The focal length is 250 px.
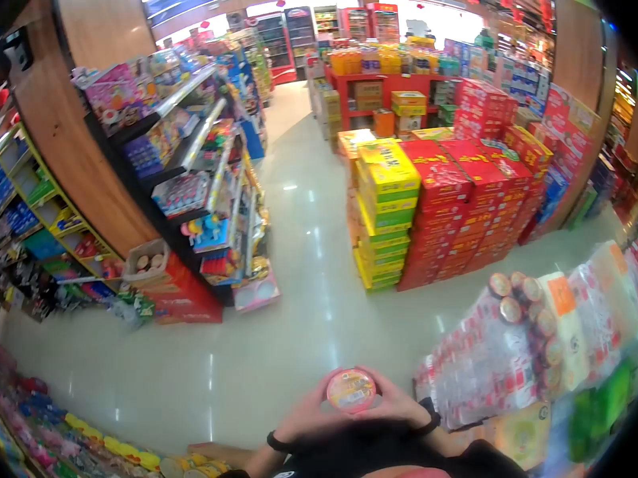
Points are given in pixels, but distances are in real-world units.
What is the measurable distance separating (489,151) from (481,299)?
957mm

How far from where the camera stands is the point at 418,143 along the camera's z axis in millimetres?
1279

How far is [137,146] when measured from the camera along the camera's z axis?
71.7 centimetres

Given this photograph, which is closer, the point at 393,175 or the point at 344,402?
the point at 344,402

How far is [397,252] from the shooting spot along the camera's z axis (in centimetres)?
138.7

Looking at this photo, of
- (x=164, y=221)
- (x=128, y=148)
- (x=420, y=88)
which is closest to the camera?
(x=128, y=148)

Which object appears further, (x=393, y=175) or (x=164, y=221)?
(x=164, y=221)

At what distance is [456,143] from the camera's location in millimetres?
1393

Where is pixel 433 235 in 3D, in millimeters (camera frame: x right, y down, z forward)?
(623, -15, 1228)

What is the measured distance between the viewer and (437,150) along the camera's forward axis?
1.173m

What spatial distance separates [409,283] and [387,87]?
7.231 feet

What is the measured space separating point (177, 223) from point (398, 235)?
1163mm

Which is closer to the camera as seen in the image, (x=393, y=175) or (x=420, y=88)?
(x=393, y=175)

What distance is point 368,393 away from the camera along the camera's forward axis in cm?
39.8

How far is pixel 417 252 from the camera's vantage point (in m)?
1.315

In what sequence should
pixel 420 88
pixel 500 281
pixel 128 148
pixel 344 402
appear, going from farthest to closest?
pixel 420 88, pixel 128 148, pixel 500 281, pixel 344 402

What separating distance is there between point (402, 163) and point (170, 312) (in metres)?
1.768

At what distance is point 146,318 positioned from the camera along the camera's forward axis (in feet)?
5.136

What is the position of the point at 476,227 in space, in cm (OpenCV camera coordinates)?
(95.7, -6.3, 126.0)

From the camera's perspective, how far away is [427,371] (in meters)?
1.023

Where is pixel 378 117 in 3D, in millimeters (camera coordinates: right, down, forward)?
(685, -1346, 2426)

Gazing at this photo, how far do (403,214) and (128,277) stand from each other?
4.696 ft

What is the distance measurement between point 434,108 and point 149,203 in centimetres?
296.1
